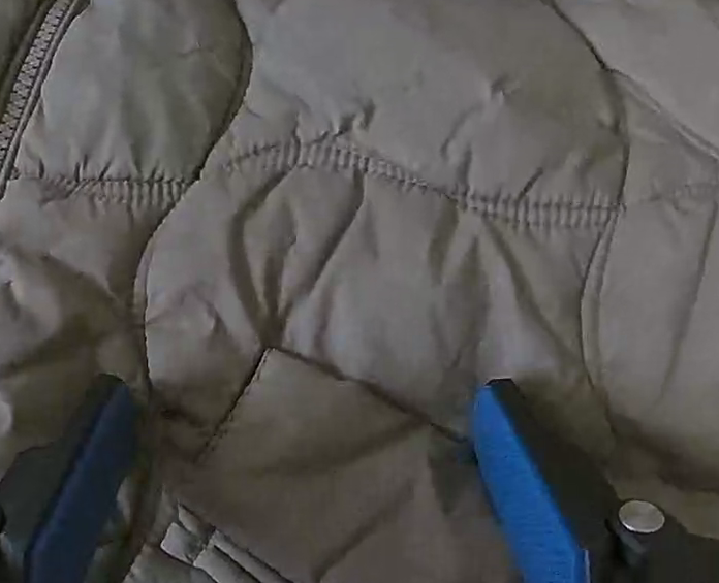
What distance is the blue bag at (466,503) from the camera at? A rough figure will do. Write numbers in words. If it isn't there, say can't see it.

can't see it

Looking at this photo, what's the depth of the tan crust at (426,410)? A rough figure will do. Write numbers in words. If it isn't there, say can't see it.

can't see it

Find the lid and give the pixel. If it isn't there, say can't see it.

can't see it

